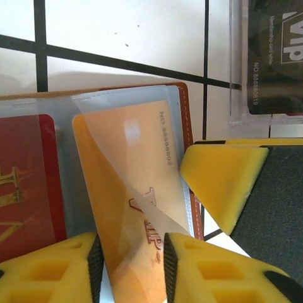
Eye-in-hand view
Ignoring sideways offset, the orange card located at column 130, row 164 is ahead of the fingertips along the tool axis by 15 mm.
